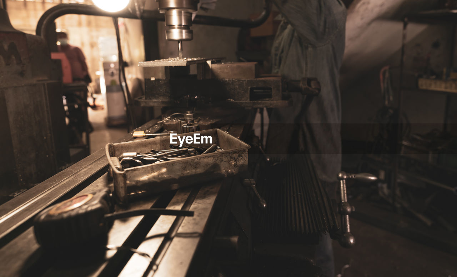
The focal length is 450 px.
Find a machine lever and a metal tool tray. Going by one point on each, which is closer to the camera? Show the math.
Machine lever: pixel (347, 207), depth ≈ 132.6 cm
Metal tool tray: pixel (176, 167), depth ≈ 100.2 cm
Comparison: 100.2 < 132.6
Closer: metal tool tray
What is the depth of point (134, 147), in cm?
112.3
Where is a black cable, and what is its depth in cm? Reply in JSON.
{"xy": [122, 75], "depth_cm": 176.1}
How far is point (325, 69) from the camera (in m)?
1.857
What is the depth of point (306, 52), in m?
1.867
